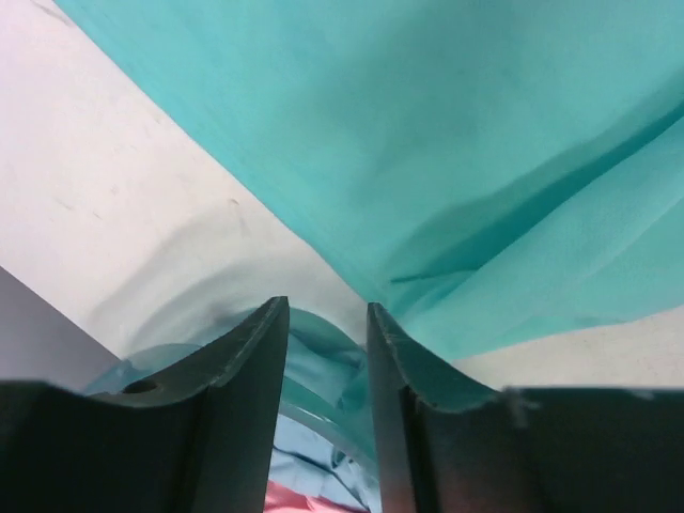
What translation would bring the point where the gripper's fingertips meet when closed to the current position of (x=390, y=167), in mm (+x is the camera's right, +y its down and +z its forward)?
(29, -61, 48)

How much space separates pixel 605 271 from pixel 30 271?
0.364m

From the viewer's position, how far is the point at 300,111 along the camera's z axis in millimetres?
191

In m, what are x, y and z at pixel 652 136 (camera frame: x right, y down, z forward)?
(0.125, -0.050, 0.166)

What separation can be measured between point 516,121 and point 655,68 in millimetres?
49

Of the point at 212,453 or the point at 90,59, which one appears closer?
the point at 212,453

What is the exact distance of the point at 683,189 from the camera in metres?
0.172

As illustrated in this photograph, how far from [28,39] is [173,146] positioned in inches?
3.17

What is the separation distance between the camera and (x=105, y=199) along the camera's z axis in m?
0.245

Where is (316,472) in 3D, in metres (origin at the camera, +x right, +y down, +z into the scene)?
(-0.016, 0.144, 0.285)

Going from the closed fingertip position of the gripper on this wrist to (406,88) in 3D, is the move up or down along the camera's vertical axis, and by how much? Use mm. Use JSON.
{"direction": "up", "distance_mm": 90}

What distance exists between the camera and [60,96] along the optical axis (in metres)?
0.212

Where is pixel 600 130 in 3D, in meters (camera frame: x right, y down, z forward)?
(0.106, -0.053, 0.169)

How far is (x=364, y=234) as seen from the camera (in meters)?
0.221

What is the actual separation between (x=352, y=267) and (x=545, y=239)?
0.325ft

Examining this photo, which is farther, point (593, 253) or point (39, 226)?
point (39, 226)

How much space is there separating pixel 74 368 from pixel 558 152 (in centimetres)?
38.0

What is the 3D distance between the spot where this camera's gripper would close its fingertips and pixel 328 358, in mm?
125

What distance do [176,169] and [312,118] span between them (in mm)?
82

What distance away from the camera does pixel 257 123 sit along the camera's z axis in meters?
0.199

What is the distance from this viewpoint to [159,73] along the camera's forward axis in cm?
19.5

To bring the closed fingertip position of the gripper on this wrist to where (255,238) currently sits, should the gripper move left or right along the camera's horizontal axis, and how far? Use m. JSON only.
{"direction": "left", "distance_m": 0.042}

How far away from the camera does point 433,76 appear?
0.171 metres

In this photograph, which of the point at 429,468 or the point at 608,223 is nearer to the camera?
the point at 429,468

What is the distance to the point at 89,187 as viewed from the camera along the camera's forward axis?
243mm

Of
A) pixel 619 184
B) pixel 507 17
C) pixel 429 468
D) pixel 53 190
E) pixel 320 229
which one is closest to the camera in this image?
pixel 429 468

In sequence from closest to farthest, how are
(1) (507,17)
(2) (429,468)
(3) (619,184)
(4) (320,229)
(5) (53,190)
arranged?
(2) (429,468) < (1) (507,17) < (3) (619,184) < (4) (320,229) < (5) (53,190)
